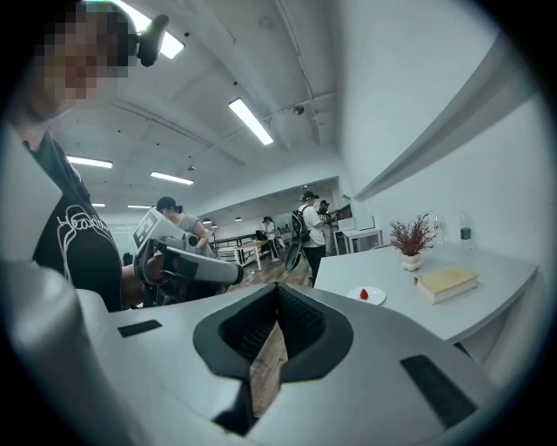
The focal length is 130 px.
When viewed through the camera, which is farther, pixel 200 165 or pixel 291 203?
pixel 291 203

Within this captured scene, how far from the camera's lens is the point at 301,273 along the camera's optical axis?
2.766 meters

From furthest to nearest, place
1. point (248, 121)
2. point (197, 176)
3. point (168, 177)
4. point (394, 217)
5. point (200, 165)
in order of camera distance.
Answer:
1. point (197, 176)
2. point (200, 165)
3. point (168, 177)
4. point (248, 121)
5. point (394, 217)

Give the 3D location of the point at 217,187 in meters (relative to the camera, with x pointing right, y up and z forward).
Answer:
(-2.182, 1.212, 4.418)

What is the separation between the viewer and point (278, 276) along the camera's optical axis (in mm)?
2851

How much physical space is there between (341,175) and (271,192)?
1.921 metres

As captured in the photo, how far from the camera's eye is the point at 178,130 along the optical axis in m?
2.007

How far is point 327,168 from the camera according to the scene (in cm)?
313.8

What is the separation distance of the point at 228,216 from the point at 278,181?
3072 mm

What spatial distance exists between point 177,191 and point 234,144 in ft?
12.426

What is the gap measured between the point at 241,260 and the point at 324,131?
14.380 ft

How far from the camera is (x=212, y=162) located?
3.665m

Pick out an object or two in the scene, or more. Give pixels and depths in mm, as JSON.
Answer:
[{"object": "strawberry", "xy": [365, 294], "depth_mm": 418}]

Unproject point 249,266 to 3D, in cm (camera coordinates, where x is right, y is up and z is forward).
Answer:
(-90.4, -145.0, 400.6)

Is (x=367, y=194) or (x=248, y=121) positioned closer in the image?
(x=248, y=121)

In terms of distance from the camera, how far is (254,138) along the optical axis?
292.4 cm

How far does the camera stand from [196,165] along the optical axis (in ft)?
11.662

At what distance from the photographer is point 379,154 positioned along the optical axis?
112.8 cm
